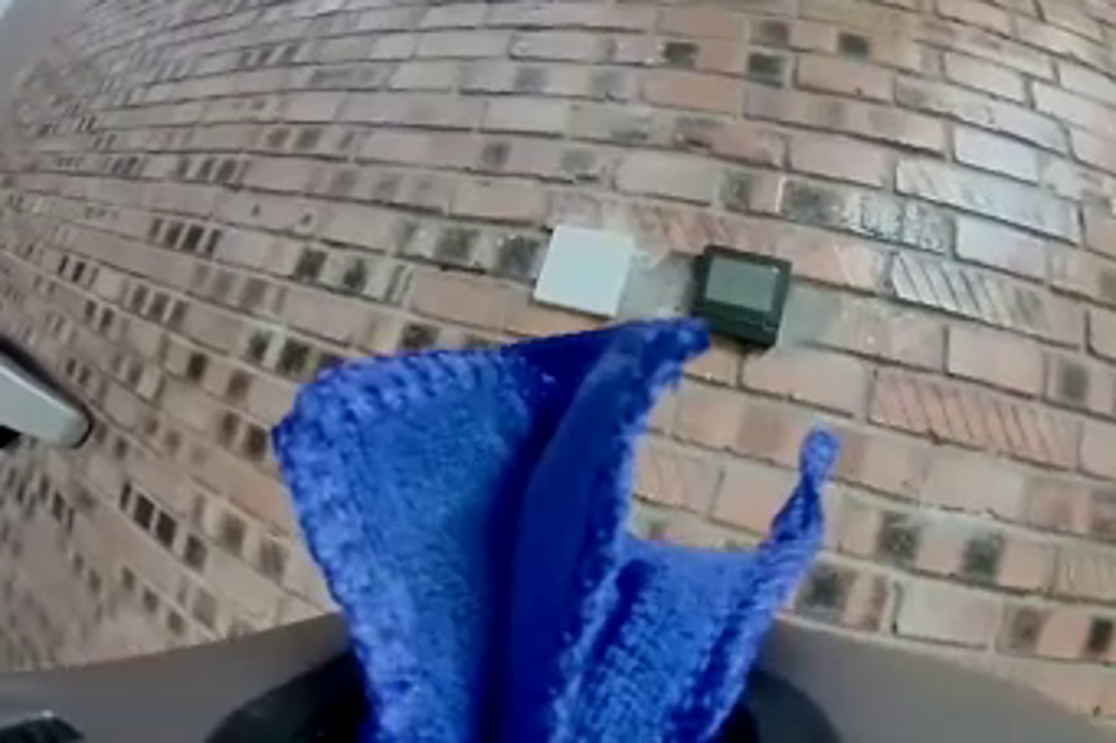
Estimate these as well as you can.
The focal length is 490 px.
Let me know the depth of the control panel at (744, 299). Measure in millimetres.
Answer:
Close to 458 millimetres.
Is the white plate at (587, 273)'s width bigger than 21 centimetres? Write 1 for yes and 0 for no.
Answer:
0
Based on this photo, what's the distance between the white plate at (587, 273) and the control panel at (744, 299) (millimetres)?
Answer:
Looks like 160 millimetres.
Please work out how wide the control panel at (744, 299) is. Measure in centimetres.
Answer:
8.9 centimetres
